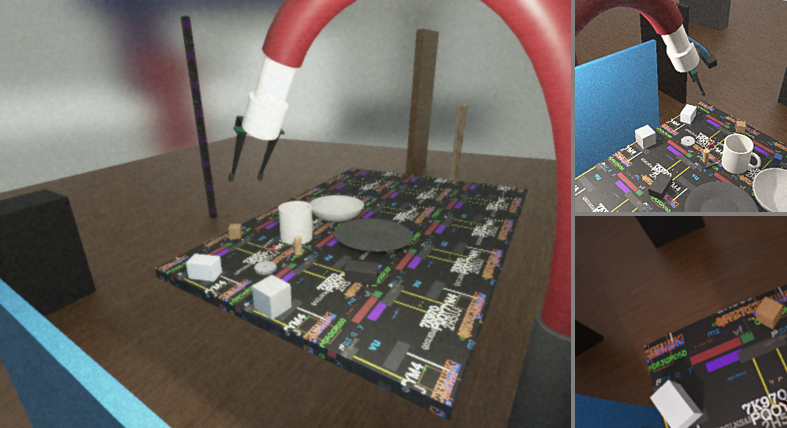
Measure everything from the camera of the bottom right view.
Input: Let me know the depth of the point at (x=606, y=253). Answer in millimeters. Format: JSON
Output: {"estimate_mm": 1986}
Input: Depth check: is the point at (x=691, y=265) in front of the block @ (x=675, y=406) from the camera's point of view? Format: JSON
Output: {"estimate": false}
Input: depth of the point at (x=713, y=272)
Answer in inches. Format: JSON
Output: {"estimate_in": 51.3}
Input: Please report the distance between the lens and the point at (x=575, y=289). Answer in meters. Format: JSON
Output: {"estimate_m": 1.952}
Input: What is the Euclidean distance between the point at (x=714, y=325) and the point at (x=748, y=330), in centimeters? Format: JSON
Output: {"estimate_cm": 6.0}
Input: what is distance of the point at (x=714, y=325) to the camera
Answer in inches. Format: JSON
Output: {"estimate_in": 14.1}
